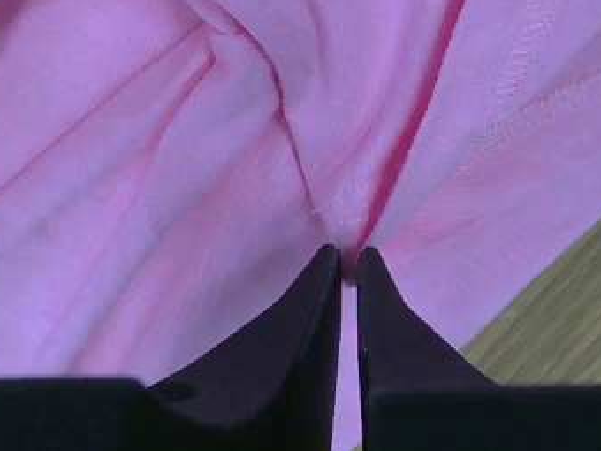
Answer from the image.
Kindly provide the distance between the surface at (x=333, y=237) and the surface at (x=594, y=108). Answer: 7.0 centimeters
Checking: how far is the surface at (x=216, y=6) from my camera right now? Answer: 12.7 centimeters
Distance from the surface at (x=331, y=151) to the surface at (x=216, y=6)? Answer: 4.1 centimeters
